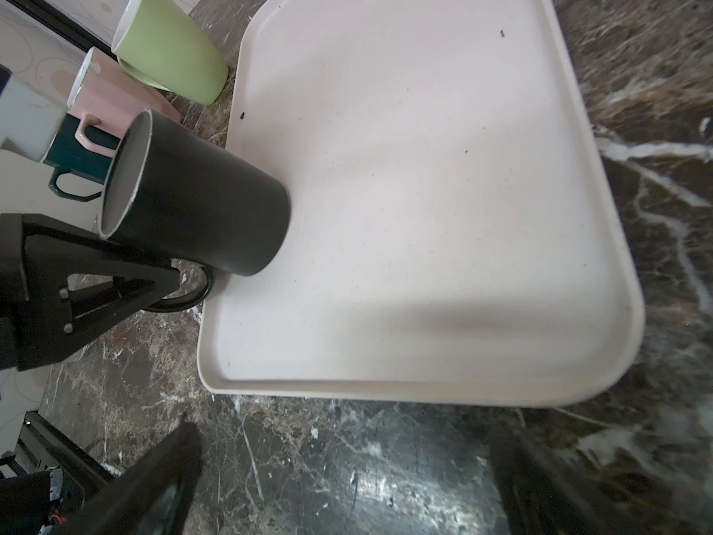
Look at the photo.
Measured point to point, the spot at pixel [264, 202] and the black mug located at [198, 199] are 5 centimetres apart.
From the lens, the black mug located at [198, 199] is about 18 centimetres away.
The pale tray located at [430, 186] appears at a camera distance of 17 centimetres.
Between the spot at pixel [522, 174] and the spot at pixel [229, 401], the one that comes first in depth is the spot at pixel [522, 174].
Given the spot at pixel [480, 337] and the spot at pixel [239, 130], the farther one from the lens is the spot at pixel [239, 130].
